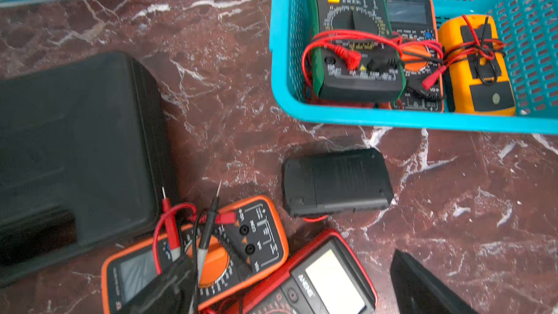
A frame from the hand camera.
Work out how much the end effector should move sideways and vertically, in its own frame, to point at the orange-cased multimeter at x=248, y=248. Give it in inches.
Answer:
To center the orange-cased multimeter at x=248, y=248 on the tool axis, the gripper moves 1.9 inches to the left and 3.9 inches down.
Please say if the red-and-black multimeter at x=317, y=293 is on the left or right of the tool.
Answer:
Should be right.
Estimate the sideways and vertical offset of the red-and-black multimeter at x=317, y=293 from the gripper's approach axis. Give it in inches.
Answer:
Move the gripper 1.0 inches to the right and 5.3 inches down.
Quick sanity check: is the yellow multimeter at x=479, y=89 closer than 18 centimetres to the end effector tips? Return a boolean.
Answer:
False
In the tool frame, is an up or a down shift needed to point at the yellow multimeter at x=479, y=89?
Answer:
For pointing at the yellow multimeter at x=479, y=89, the required vertical shift in the end effector's frame is up.
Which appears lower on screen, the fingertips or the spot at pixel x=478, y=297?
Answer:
In the image, the spot at pixel x=478, y=297 appears lower than the fingertips.
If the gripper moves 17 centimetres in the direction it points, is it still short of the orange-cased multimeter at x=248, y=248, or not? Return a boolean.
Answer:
False
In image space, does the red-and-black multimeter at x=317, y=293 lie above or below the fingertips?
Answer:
The red-and-black multimeter at x=317, y=293 appears below the fingertips in the photo.
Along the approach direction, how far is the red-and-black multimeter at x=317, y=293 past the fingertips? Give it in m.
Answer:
0.061 metres forward.
